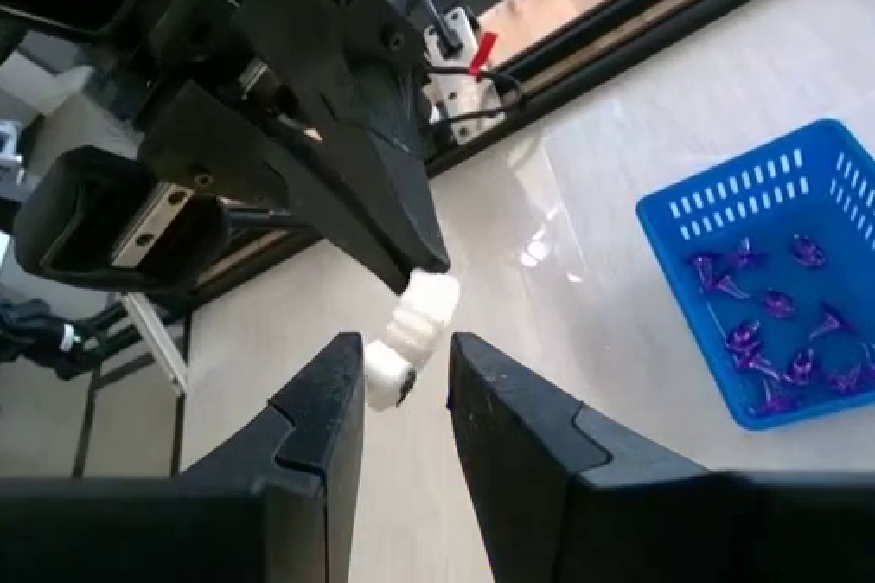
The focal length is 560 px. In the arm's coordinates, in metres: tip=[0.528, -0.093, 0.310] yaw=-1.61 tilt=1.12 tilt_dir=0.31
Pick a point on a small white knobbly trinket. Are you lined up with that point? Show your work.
Small white knobbly trinket: pixel (402, 345)
Spot straight below the gripper: (419, 363)
Offset right in the picture ~ -0.003 m
Offset up in the picture ~ 0.004 m
Picture right, in the arm's axes = (cos(yaw), sin(yaw)) = (cos(-1.61), sin(-1.61)) = (-0.039, -0.999)
Picture up, in the arm's axes = (-sin(yaw), cos(yaw)) = (0.999, -0.039)
Move = offset right * picture right + offset up * picture up = -0.003 * (-0.039, -0.999) + 0.004 * (0.999, -0.039) = (0.004, 0.003) m
Goal = tip + move = (0.528, -0.093) + (0.004, 0.003) = (0.532, -0.090) m
Length of the move = sqrt(0.004**2 + 0.003**2) = 0.005 m
Lined up (within 0.02 m)? 0.005 < 0.02, so yes
